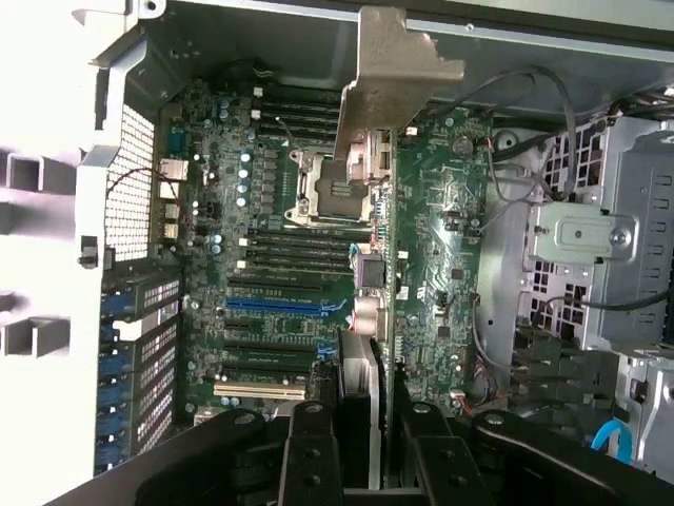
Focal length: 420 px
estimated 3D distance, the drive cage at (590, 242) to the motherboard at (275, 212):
27.1 centimeters
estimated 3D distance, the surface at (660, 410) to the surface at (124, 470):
37.5 centimeters
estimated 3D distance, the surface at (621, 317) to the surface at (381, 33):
35.0 centimeters
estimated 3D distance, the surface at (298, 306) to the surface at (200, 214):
12.5 centimeters
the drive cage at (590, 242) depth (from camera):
33.3 centimeters
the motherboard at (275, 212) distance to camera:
39.0 centimeters
